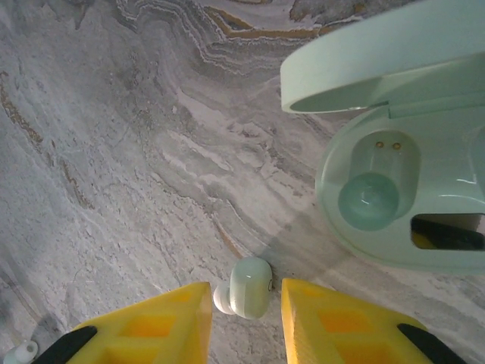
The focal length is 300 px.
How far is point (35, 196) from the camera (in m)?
0.178
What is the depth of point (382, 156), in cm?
7.2
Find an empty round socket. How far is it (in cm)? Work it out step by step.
Pixel: (370, 199)
Opposite edges: (338, 201), (398, 201)
Apparent size = 398 − 338 = 60 px
Real size ≈ 1.4 cm
Distance = focal length × real size ÷ apparent size = 300 × 1.4 ÷ 60 = 7.0 cm
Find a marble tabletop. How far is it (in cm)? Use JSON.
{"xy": [114, 152], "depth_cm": 14.1}
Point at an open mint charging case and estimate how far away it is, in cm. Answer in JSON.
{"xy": [337, 227], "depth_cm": 7.8}
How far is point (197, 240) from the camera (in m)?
0.123
